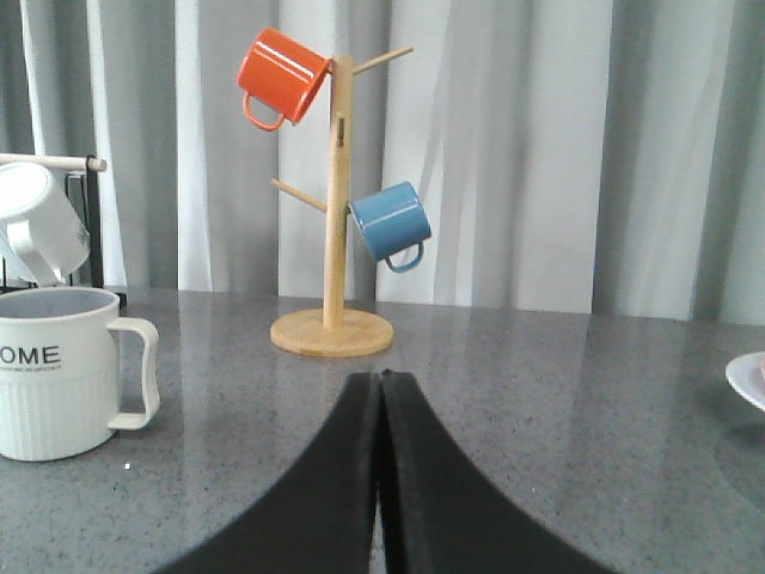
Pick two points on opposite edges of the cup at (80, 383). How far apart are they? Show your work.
True span ~ 12.2 cm
Opposite edges: (80, 287), (80, 452)
Span in the image = 452 - 287 = 165 px
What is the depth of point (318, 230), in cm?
78.4
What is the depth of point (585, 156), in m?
0.72
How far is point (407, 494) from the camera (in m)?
0.07
